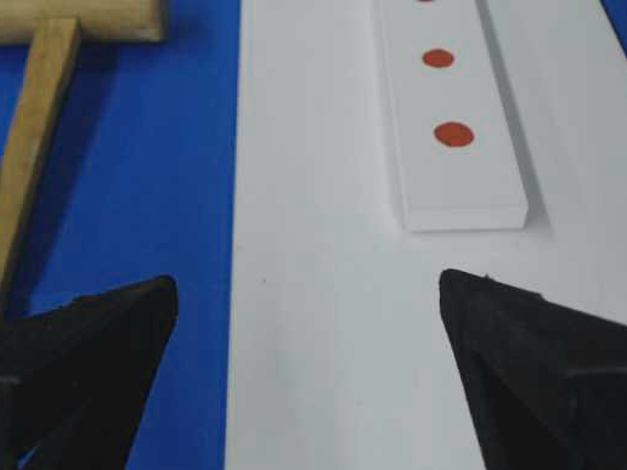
> How far into the scene is point x=456, y=431, counting from the camera in meters? Tell me briefly.
Approximately 0.313 m.
> Judging from the image, how far is point x=47, y=38 from point x=26, y=46 in meters? Tell me briefly.
Best guess: 0.048 m.
> How far away from the viewer does point x=20, y=339 sit in meters? Answer in a sentence.
It's roughly 0.104 m from the lens.
> Is it point x=57, y=299 or point x=26, y=46 that's farther from the camera? Answer in a sentence.
That would be point x=26, y=46.
> Compared with point x=5, y=147, is point x=554, y=41 farther from the camera?
yes
> What is the depth value of point x=47, y=38 in meters? Answer in a sentence.
The depth is 0.460 m.
